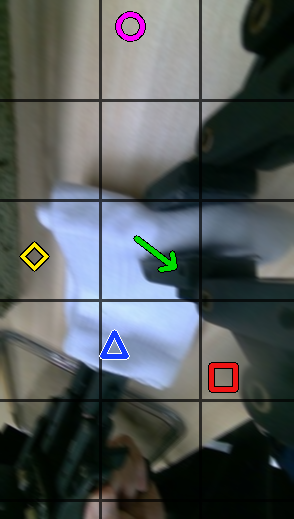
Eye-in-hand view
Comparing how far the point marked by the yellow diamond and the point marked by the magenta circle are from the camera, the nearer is the point marked by the magenta circle.
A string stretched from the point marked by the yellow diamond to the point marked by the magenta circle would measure 13 cm.
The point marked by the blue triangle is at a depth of 16 cm.
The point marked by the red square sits 18 cm from the camera.
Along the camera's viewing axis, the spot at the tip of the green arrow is 8 cm out.
